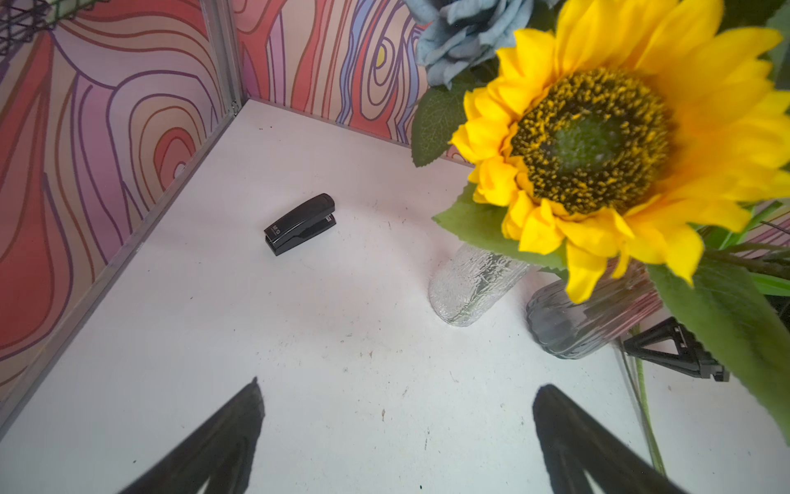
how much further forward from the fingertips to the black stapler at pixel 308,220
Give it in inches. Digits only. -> 11.5
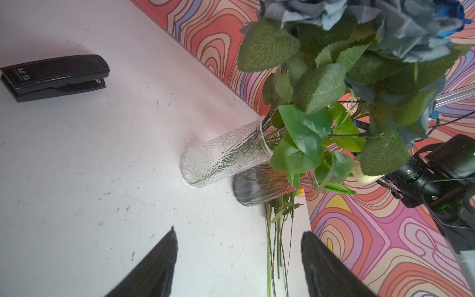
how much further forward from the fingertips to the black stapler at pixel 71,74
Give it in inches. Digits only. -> 6.7
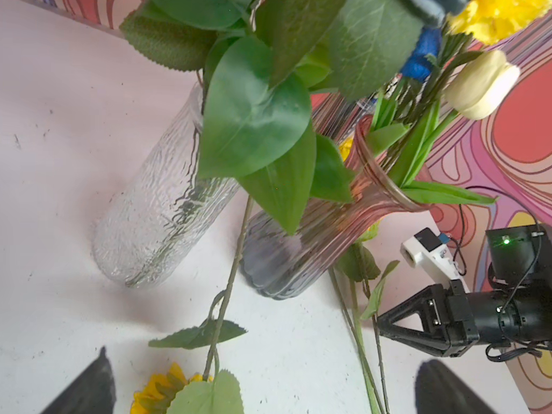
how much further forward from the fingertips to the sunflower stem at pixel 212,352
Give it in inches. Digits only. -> 4.6
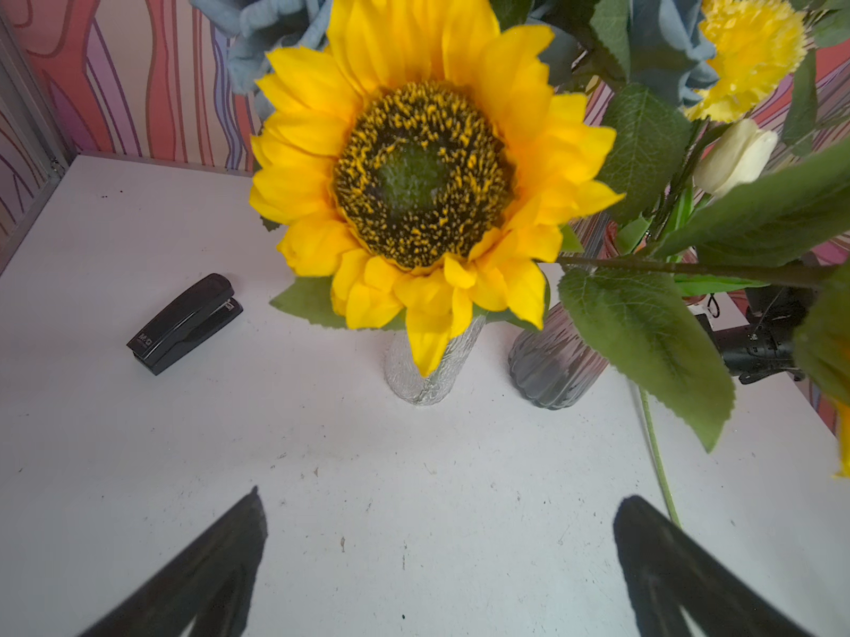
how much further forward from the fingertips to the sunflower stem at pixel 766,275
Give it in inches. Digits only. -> 2.3
